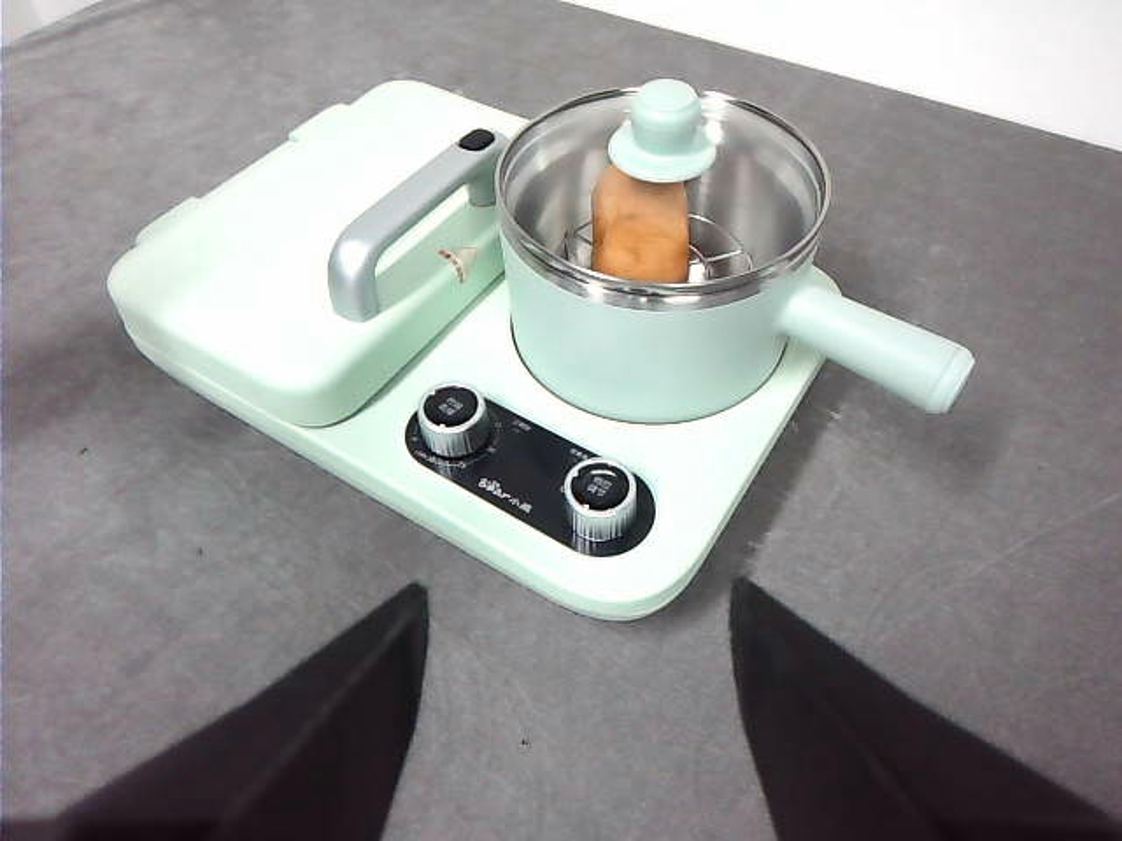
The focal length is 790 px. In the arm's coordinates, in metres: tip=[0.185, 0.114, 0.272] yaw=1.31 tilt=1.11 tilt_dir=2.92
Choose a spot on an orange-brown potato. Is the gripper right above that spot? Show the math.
Orange-brown potato: pixel (639, 230)
Going straight down, the gripper lands: below the image
Offset right in the image ≈ 0.020 m
Offset up in the image ≈ 0.253 m
Image right, in the arm's axes = (cos(yaw), sin(yaw)) = (cos(1.31), sin(1.31)) = (0.258, 0.966)
Image up, in the arm's axes = (-sin(yaw), cos(yaw)) = (-0.966, 0.258)
Move = offset right × image right + offset up × image up = 0.020 × (0.258, 0.966) + 0.253 × (-0.966, 0.258) = (-0.239, 0.085) m
New position = tip + move = (0.185, 0.114) + (-0.239, 0.085) = (-0.054, 0.199) m
Length of the move = √((-0.239)² + 0.085²) = 0.254 m
Lined up (within 0.02 m)? 0.254 ≥ 0.02, so no
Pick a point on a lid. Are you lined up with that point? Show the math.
Lid: pixel (667, 167)
Going straight down, the gripper lands: below the image
Offset right in the image ≈ 0.033 m
Offset up in the image ≈ 0.259 m
Image right, in the arm's axes = (cos(yaw), sin(yaw)) = (cos(1.31), sin(1.31)) = (0.258, 0.966)
Image up, in the arm's axes = (-sin(yaw), cos(yaw)) = (-0.966, 0.258)
Move = offset right × image right + offset up × image up = 0.033 × (0.258, 0.966) + 0.259 × (-0.966, 0.258) = (-0.242, 0.099) m
New position = tip + move = (0.185, 0.114) + (-0.242, 0.099) = (-0.057, 0.213) m
Length of the move = √((-0.242)² + 0.099²) = 0.261 m
Lined up (within 0.02 m)? 0.261 ≥ 0.02, so no
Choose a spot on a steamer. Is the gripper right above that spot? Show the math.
Steamer: pixel (653, 342)
Going straight down, the gripper lands: below the image
Offset right in the image ≈ 0.024 m
Offset up in the image ≈ 0.201 m
Image right, in the arm's axes = (cos(yaw), sin(yaw)) = (cos(1.31), sin(1.31)) = (0.258, 0.966)
Image up, in the arm's axes = (-sin(yaw), cos(yaw)) = (-0.966, 0.258)
Move = offset right × image right + offset up × image up = 0.024 × (0.258, 0.966) + 0.201 × (-0.966, 0.258) = (-0.188, 0.075) m
New position = tip + move = (0.185, 0.114) + (-0.188, 0.075) = (-0.003, 0.189) m
Length of the move = √((-0.188)² + 0.075²) = 0.202 m
Lined up (within 0.02 m)? 0.202 ≥ 0.02, so no
